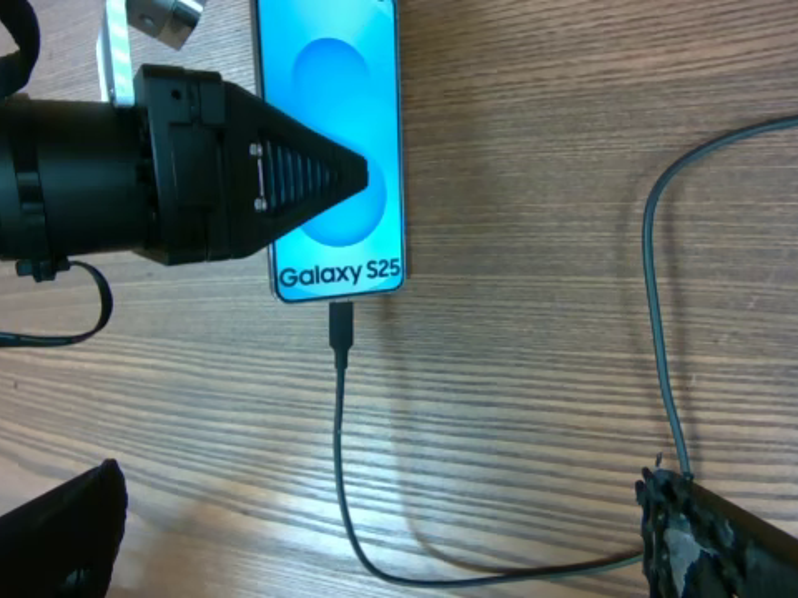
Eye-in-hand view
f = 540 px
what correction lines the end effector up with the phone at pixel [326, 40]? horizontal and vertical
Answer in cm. left by 2.7 and up by 7.6
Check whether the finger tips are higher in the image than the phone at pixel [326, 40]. no
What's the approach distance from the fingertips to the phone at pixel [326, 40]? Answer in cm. 19.3
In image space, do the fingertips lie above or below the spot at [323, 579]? above
